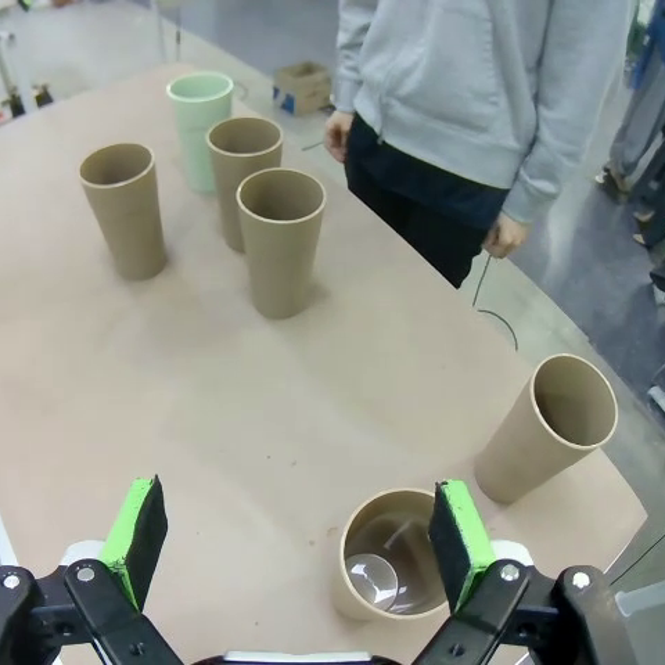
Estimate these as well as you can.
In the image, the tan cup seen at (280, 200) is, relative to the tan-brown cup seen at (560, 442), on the left.
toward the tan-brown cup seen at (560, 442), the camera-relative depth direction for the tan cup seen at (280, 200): closer
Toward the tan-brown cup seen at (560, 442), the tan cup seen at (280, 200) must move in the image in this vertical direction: down.
